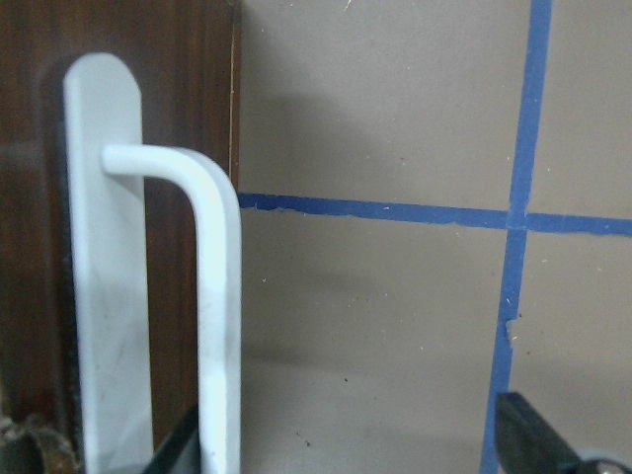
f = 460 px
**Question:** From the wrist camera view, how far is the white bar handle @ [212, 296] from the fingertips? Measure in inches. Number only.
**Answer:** 2.8

